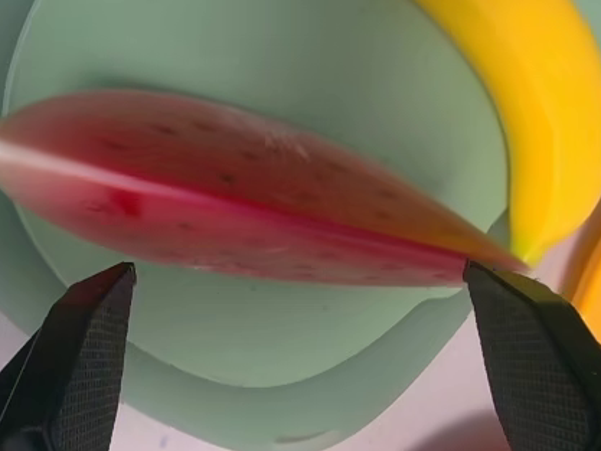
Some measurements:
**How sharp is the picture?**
It is rather soft and blurry, with little fine detail on the objects.

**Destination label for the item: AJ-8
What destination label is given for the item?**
AJ-8

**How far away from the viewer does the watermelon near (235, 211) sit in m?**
The watermelon near (235, 211) sits about 0.121 m away.

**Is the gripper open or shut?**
The gripper is open, with its two fingers wide apart.

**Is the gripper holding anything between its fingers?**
No, the fingers are spread apart with nothing clearly gripped between them.

